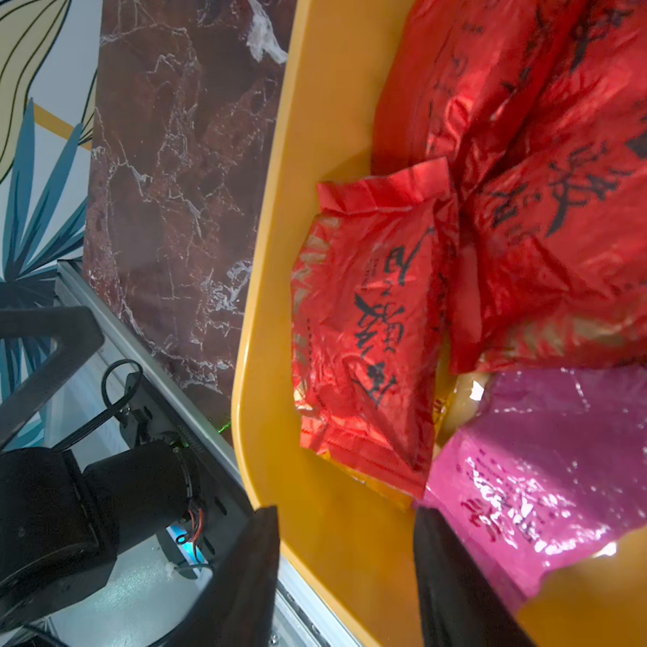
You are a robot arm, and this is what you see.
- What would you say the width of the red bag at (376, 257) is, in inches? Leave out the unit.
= 2.1
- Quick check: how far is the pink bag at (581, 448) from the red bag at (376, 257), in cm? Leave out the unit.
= 8.2
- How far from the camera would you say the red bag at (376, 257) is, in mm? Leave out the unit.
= 115
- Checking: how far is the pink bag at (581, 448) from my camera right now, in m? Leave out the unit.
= 0.109
